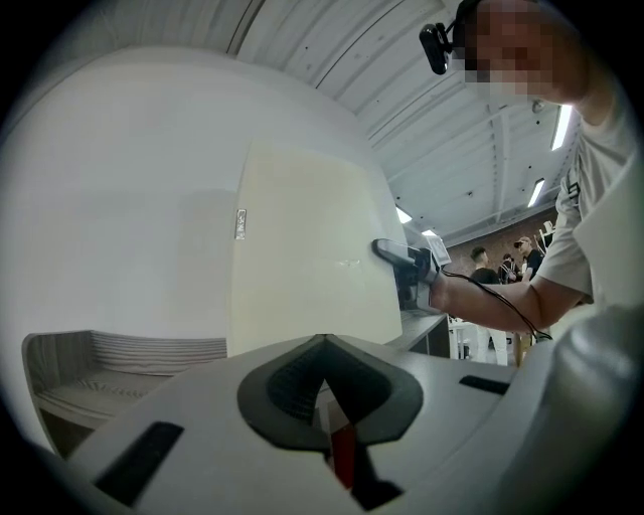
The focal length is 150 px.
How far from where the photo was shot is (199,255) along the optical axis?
212mm

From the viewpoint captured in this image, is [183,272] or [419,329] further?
[419,329]

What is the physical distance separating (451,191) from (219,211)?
3497 mm

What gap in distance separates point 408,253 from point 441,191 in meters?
3.111

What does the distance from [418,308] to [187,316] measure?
0.375 m

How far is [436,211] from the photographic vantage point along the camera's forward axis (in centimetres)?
293.8

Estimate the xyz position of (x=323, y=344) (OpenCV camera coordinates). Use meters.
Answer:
(0.001, 0.063, 0.100)

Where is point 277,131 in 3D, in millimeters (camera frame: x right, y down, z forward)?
(-152, -425, 414)

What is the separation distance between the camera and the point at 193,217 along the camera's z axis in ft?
0.721

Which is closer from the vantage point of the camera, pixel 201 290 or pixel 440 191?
pixel 201 290

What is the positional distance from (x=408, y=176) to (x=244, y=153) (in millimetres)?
2409

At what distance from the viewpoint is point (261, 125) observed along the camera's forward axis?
0.380 m

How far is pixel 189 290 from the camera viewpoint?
18.9 centimetres

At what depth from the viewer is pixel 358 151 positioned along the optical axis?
746mm

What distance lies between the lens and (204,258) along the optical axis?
21.6 centimetres

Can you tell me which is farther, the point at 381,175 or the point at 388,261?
the point at 381,175

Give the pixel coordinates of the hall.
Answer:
(503, 267)

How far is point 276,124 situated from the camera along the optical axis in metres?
0.422
